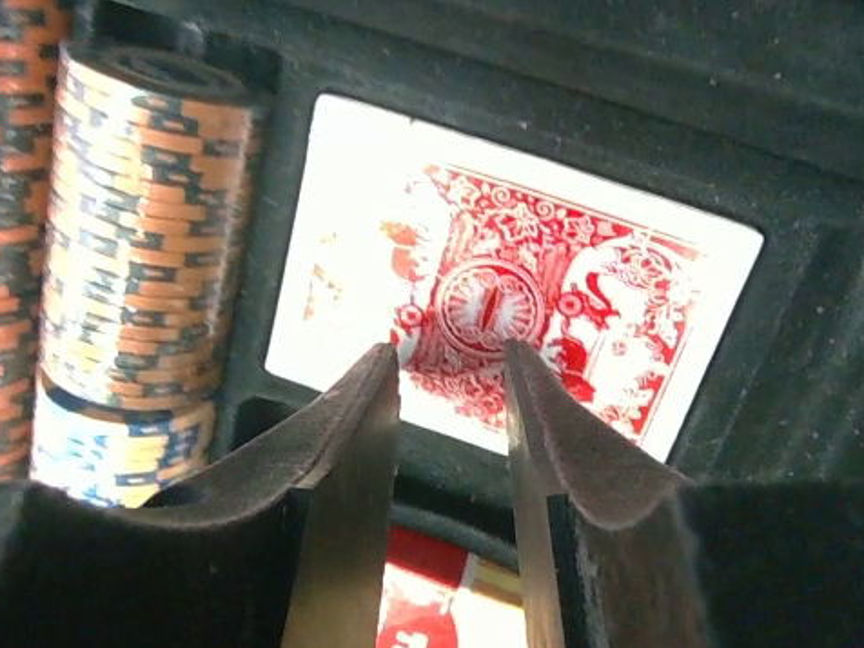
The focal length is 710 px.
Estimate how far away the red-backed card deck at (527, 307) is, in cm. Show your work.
True size ≈ 9.0 cm
Endpoints: (292, 231), (707, 366)
Size in the image = √((707 - 292)² + (366 - 231)²) = 436 px
Distance = focal length · true size / size in the image = 710 · 9.0 / 436 = 14.7 cm
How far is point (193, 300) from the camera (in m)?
0.145
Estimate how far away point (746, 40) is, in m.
0.090
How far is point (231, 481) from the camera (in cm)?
7.9
